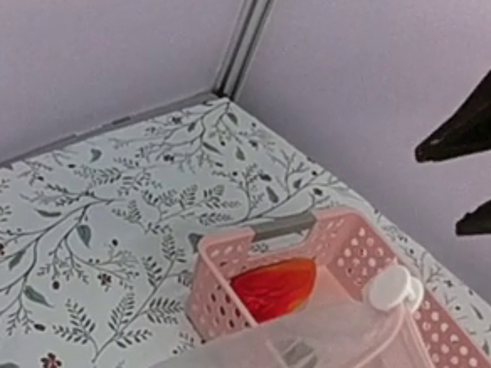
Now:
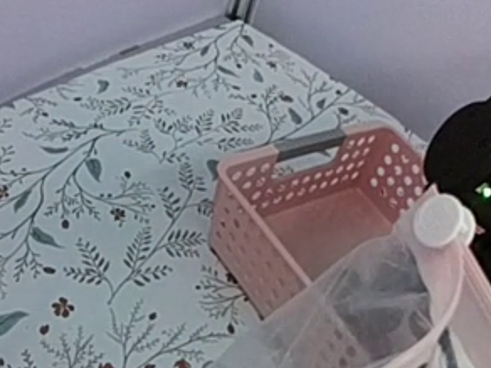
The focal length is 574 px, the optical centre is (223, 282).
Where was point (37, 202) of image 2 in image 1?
[31, 262]
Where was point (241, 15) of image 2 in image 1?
[227, 93]
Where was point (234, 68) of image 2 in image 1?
[218, 145]
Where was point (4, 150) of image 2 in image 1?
[1, 209]
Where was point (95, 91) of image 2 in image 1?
[88, 159]
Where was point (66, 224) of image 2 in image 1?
[56, 285]
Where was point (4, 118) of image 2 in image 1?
[2, 178]
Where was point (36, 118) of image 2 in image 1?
[32, 181]
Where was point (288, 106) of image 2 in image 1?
[266, 185]
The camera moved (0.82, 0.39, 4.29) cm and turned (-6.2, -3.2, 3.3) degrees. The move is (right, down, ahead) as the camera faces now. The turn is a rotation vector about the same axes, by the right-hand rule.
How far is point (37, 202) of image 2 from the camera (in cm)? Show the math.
In image 1: (31, 262)
Lens distortion: too large to triangulate
Depth by eye: about 47.4 cm
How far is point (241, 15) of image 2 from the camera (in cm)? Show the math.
In image 1: (227, 93)
Lens distortion: too large to triangulate
Depth by eye: about 79.6 cm
